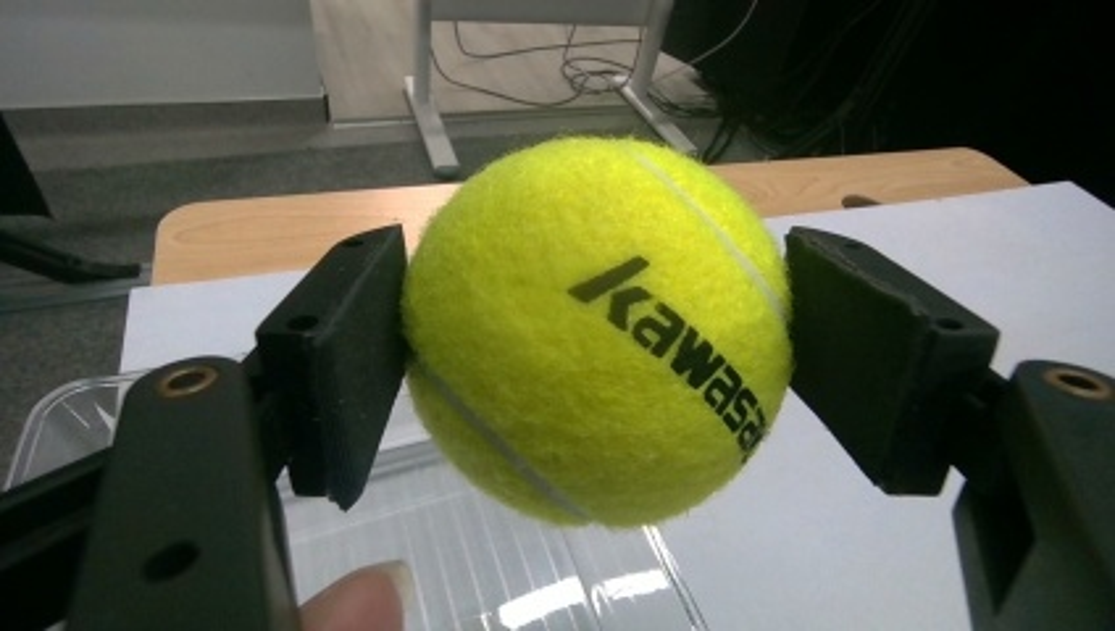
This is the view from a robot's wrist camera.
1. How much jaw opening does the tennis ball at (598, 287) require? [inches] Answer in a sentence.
The tennis ball at (598, 287) is approximately 2.1 inches in width.
